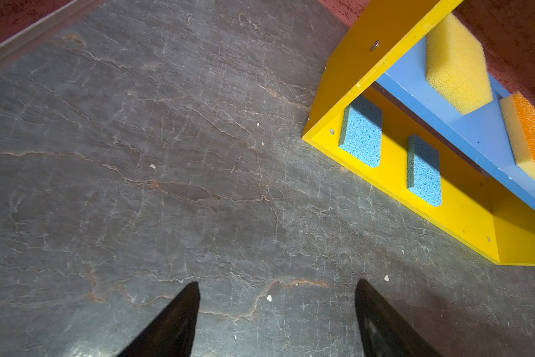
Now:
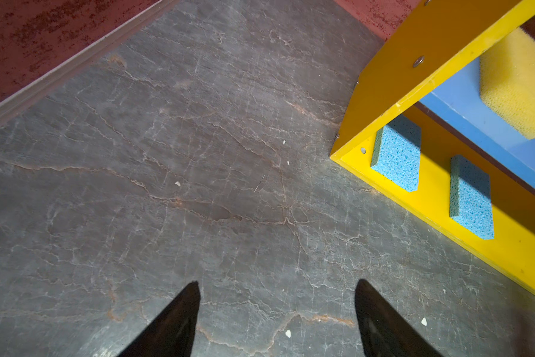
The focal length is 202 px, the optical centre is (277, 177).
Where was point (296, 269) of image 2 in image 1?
[274, 241]
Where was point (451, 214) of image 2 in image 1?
[408, 186]
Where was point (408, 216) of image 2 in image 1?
[372, 189]
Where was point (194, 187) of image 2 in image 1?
[170, 169]
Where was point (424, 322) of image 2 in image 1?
[386, 279]
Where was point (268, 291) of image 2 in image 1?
[248, 262]
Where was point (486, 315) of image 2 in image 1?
[436, 269]
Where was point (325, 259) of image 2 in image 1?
[300, 230]
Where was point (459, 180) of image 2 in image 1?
[414, 156]
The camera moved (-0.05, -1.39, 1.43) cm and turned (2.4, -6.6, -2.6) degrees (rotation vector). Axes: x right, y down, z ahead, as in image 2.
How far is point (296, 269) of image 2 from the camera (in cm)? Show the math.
Same point in image 1: (274, 241)
Lens distortion: small, but non-square pixels can throw off triangulation
Estimated depth: about 23.4 cm
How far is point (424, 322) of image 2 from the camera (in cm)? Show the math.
Same point in image 1: (386, 279)
Lens distortion: small, but non-square pixels can throw off triangulation
Estimated depth: about 26.5 cm
